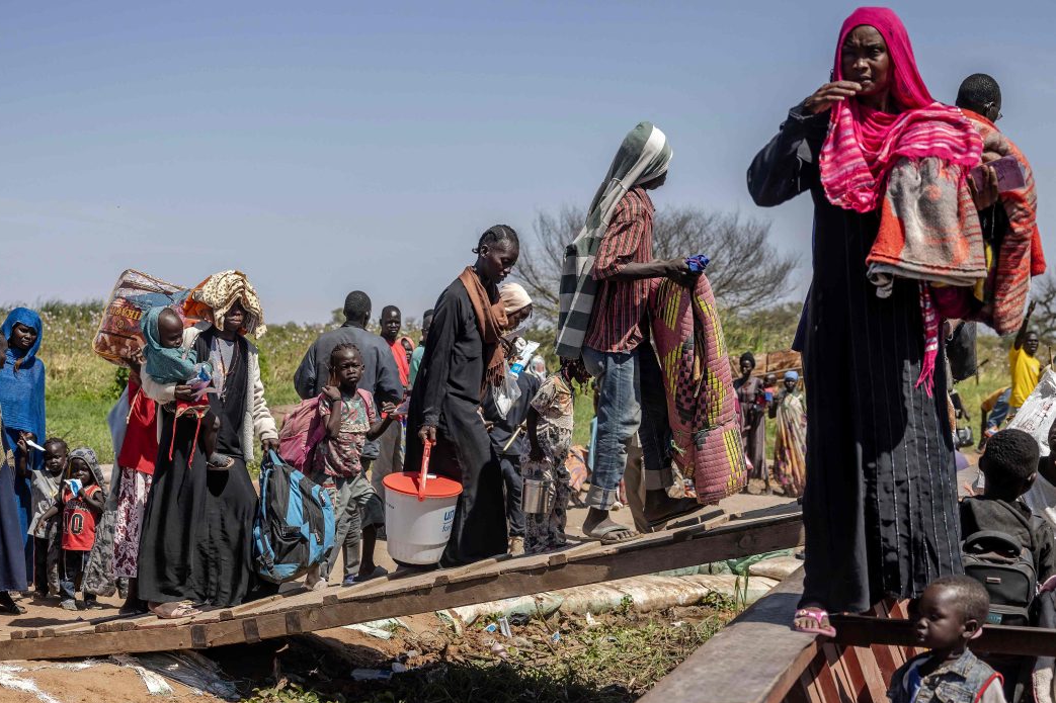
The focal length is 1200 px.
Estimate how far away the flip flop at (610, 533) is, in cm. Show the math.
Edges: (585, 538), (634, 529)
Physical span ≈ 24.9 cm
Apparent span = √((634 − 585)² + (538 − 529)²) = 50 px
Distance from the camera = focal length × physical span / apparent span = 1200 × 24.9 / 50 = 597.6 cm
